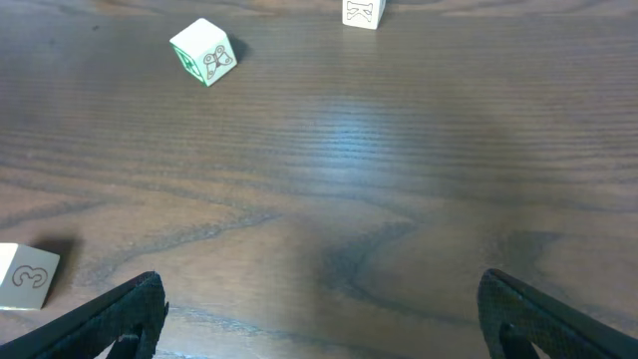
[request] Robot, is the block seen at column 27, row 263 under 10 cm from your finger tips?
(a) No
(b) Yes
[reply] (a)
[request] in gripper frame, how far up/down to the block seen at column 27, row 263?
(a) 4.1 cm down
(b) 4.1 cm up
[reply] (a)
